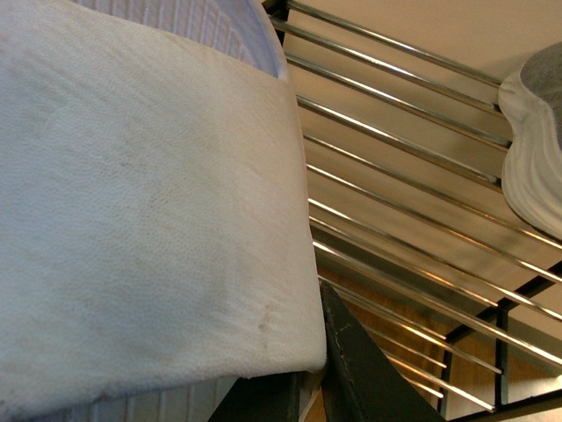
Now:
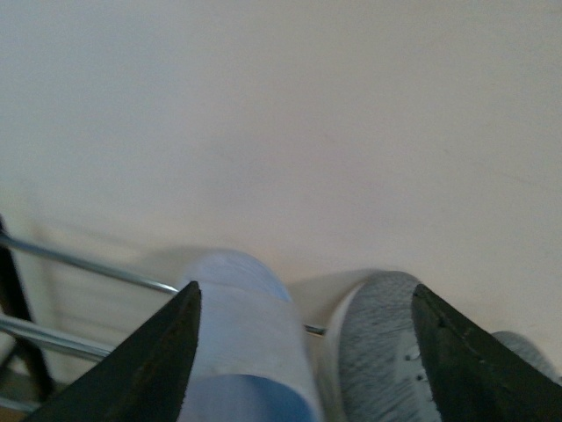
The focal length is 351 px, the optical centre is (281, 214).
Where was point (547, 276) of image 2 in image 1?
out of view
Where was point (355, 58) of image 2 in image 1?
out of view
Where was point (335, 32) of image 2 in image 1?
out of view
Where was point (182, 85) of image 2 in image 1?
out of view
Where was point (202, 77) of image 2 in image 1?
out of view
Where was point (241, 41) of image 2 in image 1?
out of view
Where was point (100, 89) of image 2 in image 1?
out of view
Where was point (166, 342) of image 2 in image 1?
on the gripper
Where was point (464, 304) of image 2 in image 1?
out of view
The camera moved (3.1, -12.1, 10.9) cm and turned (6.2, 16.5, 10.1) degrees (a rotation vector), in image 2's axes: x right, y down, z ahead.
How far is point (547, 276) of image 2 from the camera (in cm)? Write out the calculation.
Same point in image 1: out of view, so can't triangulate
Estimated depth ≈ 27.1 cm
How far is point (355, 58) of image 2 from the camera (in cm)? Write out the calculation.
Same point in image 1: out of view, so can't triangulate
Estimated depth ≈ 17.9 cm
